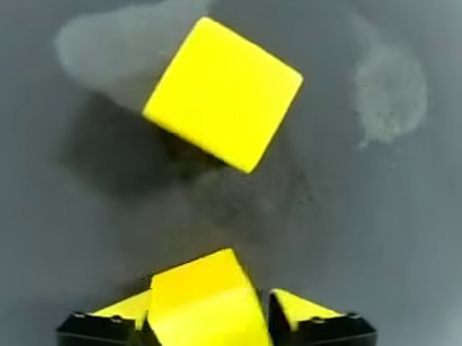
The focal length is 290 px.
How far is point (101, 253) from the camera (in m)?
0.101
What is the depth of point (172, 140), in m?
0.099
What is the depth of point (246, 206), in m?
0.106
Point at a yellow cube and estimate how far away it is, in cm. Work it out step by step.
Pixel: (224, 94)
Edges: (170, 63), (277, 126)
Size in pixels = √((277 − 170)² + (126 − 63)²) = 124 px
Real size ≈ 2.9 cm
Distance from the camera = focal length × real size ÷ size in pixels = 290 × 2.9 ÷ 124 = 6.8 cm
